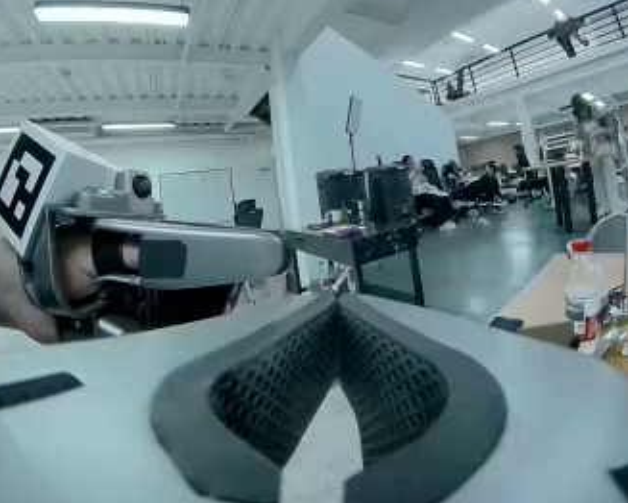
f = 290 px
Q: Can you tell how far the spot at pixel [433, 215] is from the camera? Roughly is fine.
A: Approx. 372 centimeters.
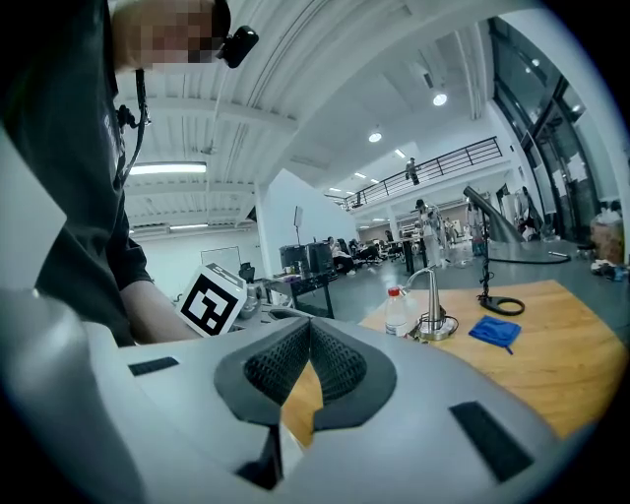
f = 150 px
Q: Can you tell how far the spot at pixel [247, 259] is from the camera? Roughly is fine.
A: Approx. 430 centimeters.
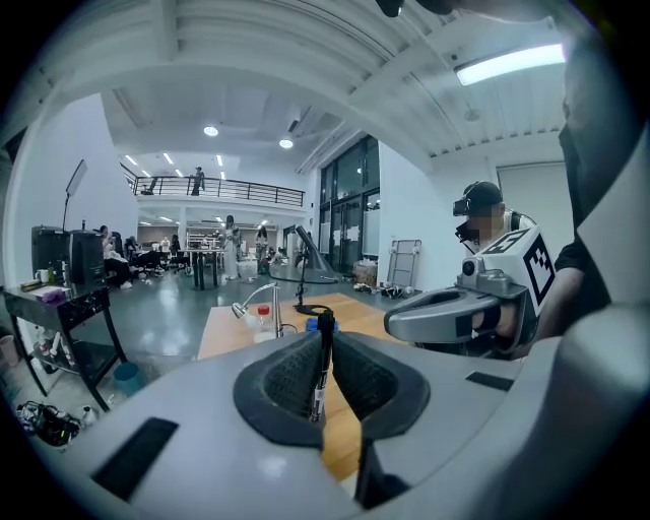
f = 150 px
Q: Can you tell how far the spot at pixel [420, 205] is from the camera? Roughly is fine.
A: Approx. 261 centimeters.
